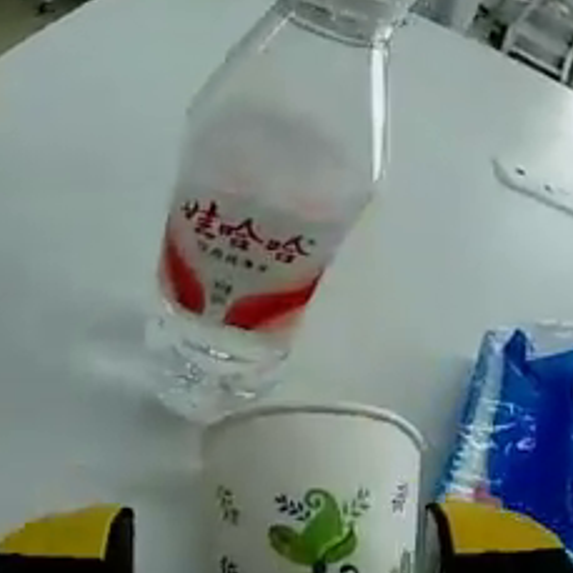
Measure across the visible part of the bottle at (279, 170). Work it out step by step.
Real size ~ 4.9 cm
Edge pixels: (183, 149), (374, 191)
Size in pixels = sqrt((374 - 183)**2 + (191 - 149)**2) = 196 px
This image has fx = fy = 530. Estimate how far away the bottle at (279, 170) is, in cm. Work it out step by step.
Depth = focal length * real size / size in pixels = 530 * 4.9 / 196 = 13.2 cm
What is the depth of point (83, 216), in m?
0.262
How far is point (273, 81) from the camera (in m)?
0.115
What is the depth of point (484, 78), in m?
0.707
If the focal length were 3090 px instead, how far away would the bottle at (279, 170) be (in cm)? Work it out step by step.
Depth = focal length * real size / size in pixels = 3090 * 4.9 / 196 = 77.3 cm
